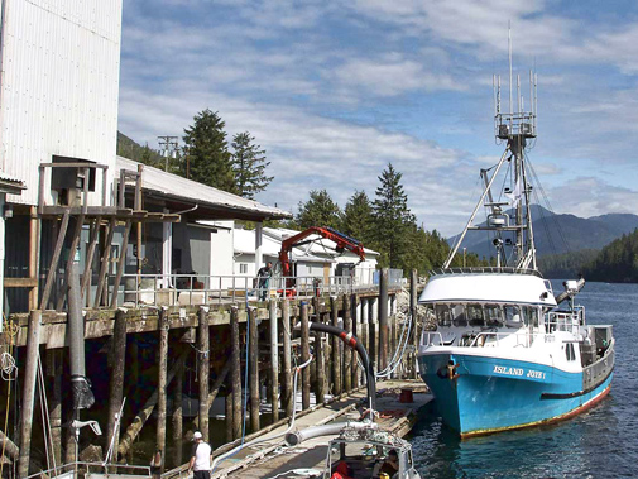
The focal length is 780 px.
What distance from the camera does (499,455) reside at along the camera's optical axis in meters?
27.7

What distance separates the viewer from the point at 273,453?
22419mm

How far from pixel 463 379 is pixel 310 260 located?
31842mm

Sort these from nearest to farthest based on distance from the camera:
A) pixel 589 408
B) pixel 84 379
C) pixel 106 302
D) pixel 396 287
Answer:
pixel 84 379, pixel 106 302, pixel 589 408, pixel 396 287

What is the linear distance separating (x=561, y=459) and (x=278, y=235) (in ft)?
115

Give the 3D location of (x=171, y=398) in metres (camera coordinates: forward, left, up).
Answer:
(29.29, 5.47, -5.91)

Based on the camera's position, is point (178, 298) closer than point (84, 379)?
No

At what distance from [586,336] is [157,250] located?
69.1 ft

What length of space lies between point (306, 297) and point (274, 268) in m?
8.95

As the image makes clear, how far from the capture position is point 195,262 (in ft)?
118

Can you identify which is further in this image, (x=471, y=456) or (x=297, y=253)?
(x=297, y=253)

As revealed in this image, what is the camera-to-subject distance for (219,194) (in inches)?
1423

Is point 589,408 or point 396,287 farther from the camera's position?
point 396,287

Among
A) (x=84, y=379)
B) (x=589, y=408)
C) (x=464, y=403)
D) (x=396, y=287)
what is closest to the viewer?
(x=84, y=379)

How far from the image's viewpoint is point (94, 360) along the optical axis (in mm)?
29068

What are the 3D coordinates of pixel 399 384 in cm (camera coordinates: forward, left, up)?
(3714, -386, -693)

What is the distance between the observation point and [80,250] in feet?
80.0

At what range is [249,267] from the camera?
50.4 meters

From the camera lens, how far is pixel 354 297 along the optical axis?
3693cm

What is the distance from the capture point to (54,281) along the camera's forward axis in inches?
875

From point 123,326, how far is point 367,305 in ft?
73.0

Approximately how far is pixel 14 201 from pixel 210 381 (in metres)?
12.9

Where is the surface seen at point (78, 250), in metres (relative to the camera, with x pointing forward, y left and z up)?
(24.19, 7.30, -0.35)
